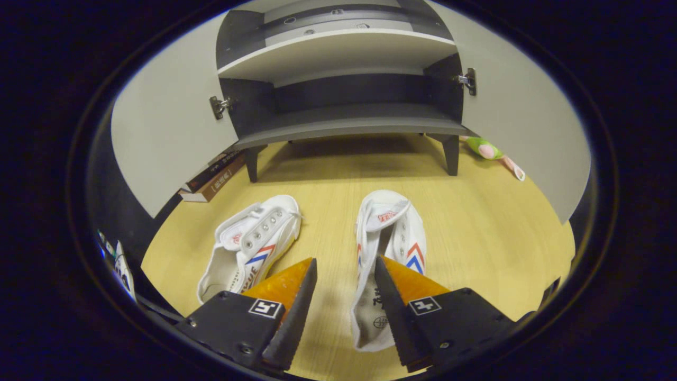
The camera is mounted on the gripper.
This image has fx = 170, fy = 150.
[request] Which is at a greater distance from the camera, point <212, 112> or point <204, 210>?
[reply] Of the two, point <212, 112> and point <204, 210>, the farther is point <204, 210>.
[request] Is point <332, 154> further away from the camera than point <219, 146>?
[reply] Yes
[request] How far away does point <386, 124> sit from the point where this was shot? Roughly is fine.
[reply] The distance between the lens and point <386, 124> is 24 centimeters.
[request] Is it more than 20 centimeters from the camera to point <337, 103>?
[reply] Yes
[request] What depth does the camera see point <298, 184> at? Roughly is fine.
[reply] Measured from the camera, point <298, 184> is 35 centimeters away.
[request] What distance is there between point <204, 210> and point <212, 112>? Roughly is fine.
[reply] Point <204, 210> and point <212, 112> are 27 centimeters apart.
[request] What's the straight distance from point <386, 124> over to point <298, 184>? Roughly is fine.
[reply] Measured in 3D, the distance from point <386, 124> to point <298, 184> is 22 centimeters.
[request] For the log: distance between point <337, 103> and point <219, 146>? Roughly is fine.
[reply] Point <337, 103> and point <219, 146> are 37 centimeters apart.
